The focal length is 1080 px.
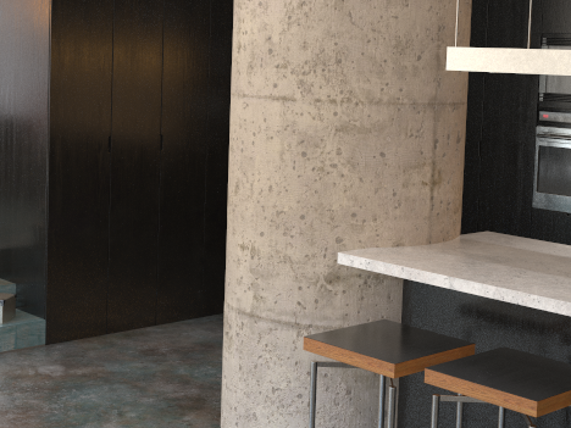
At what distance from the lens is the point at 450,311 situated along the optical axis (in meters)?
4.41

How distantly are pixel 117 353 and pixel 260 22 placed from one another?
2.51 metres

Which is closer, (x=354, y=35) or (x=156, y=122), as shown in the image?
(x=354, y=35)

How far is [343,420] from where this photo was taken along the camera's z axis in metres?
4.62

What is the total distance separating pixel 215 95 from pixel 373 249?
2810 millimetres

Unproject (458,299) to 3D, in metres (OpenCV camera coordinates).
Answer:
(0.70, 0.34, 4.37)

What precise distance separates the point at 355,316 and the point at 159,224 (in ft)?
8.37

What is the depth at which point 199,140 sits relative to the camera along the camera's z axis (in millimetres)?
6962

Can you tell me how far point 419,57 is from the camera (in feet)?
14.7

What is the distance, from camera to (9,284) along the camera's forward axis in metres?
6.57

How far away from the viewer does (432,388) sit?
451cm

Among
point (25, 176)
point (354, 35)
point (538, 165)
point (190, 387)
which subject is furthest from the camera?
point (538, 165)

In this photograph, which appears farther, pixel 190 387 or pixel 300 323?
pixel 190 387

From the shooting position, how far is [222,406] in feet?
16.6

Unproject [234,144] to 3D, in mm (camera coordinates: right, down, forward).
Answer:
(-224, -309, 4797)

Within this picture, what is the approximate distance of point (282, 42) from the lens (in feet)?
14.7

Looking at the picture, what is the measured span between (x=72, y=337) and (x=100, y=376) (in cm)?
74

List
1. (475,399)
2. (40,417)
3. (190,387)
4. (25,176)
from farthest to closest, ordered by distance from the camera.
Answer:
(25,176) → (190,387) → (40,417) → (475,399)

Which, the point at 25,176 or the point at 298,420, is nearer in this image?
the point at 298,420

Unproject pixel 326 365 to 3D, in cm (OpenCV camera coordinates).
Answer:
(15, 56, 406)

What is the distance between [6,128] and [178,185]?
111cm

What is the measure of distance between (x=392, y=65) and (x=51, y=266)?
2.79 m

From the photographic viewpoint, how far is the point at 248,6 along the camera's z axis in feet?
15.2
